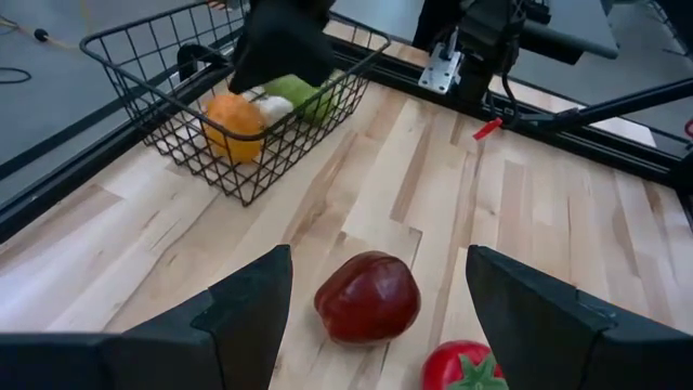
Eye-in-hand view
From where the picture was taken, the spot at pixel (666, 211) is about 514 millimeters away.
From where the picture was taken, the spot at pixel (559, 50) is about 784 millimeters away.
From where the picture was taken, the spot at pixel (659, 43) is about 3305 millimeters away.
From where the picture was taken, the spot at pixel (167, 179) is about 396 millimeters away.
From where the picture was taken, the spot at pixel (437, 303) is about 351 millimeters away.
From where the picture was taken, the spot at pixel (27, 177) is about 1370 millimeters away.
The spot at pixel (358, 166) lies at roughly 465 millimeters from the camera.
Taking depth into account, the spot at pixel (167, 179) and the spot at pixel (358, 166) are 231 millimeters apart.
